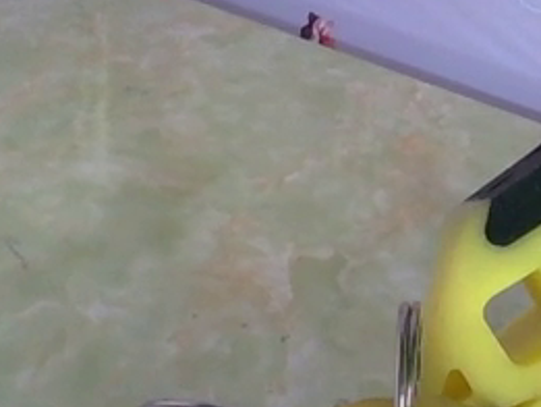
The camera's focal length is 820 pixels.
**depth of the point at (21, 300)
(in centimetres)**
around 37.9 centimetres

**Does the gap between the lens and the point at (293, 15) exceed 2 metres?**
no

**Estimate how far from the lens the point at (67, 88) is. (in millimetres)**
around 559 millimetres

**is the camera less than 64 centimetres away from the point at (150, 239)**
yes

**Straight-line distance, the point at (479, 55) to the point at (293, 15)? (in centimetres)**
around 18.6 centimetres

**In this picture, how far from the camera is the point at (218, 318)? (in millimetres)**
around 382 millimetres

